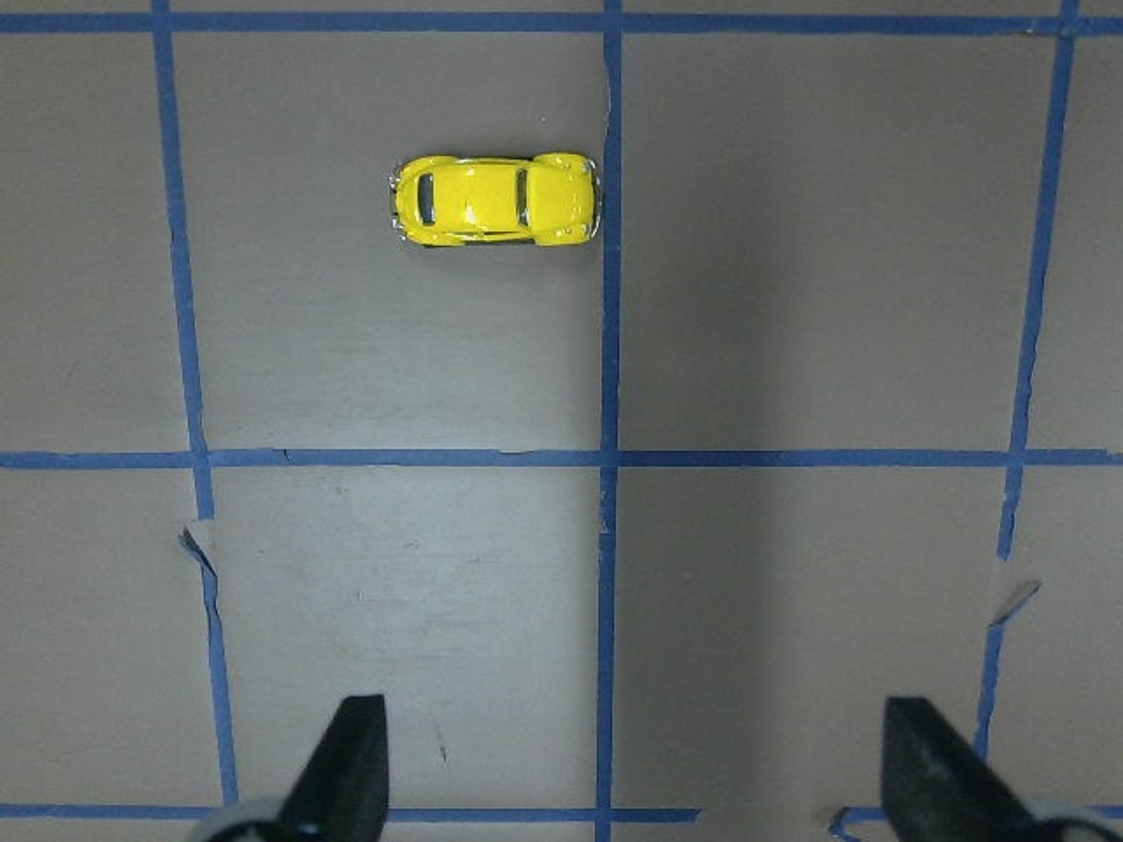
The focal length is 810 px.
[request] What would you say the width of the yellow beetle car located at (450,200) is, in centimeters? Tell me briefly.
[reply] The yellow beetle car located at (450,200) is approximately 4.2 centimeters in width.
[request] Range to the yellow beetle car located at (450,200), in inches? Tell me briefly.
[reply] From the lens, the yellow beetle car located at (450,200) is about 16.5 inches away.
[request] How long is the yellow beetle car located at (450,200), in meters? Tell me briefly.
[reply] The estimated length of the yellow beetle car located at (450,200) is 0.111 meters.
